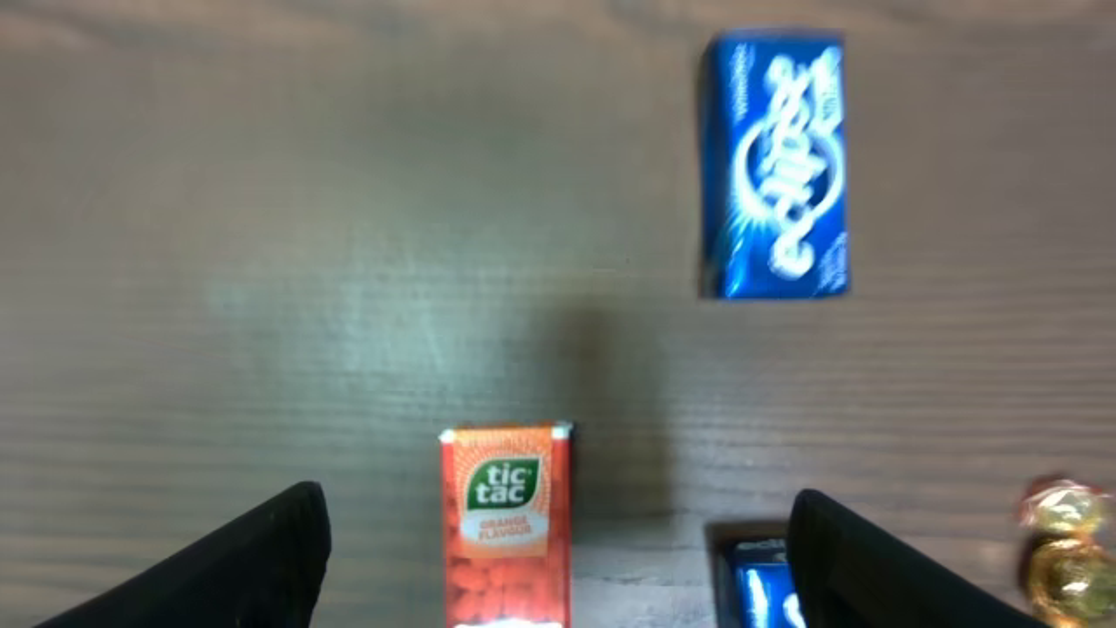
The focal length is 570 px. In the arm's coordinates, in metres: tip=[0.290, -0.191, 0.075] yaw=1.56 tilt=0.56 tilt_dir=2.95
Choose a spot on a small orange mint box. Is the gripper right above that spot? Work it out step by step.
Small orange mint box: pixel (506, 463)
Where the gripper would land: (534, 456)
Error right in the picture ≈ -0.008 m
Error up in the picture ≈ -0.002 m
Picture right, in the arm's axes = (cos(yaw), sin(yaw)) = (cos(1.56), sin(1.56)) = (0.011, 1.000)
Picture up, in the arm's axes = (-sin(yaw), cos(yaw)) = (-1.000, 0.011)
Move = error right × picture right + error up × picture up = -0.008 × (0.011, 1.000) + (-0.002) × (-1.000, 0.011) = (0.002, -0.008) m
Goal = tip + move = (0.290, -0.191) + (0.002, -0.008) = (0.292, -0.199) m
Distance to move = √(0.002² + (-0.008)²) = 0.008 m
Lined up (within 0.02 m)? 0.008 < 0.02, so yes
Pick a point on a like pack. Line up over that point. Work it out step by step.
Like pack: pixel (773, 98)
Where the gripper would land: (534, 456)
Error right in the picture ≈ 0.068 m
Error up in the picture ≈ 0.106 m
Picture right, in the arm's axes = (cos(yaw), sin(yaw)) = (cos(1.56), sin(1.56)) = (0.011, 1.000)
Picture up, in the arm's axes = (-sin(yaw), cos(yaw)) = (-1.000, 0.011)
Move = error right × picture right + error up × picture up = 0.068 × (0.011, 1.000) + 0.106 × (-1.000, 0.011) = (-0.105, 0.069) m
Goal = tip + move = (0.290, -0.191) + (-0.105, 0.069) = (0.185, -0.122) m
Distance to move = √((-0.105)² + 0.069²) = 0.126 m
Lined up to begin with (within 0.02 m)? 0.126 ≥ 0.02, so no
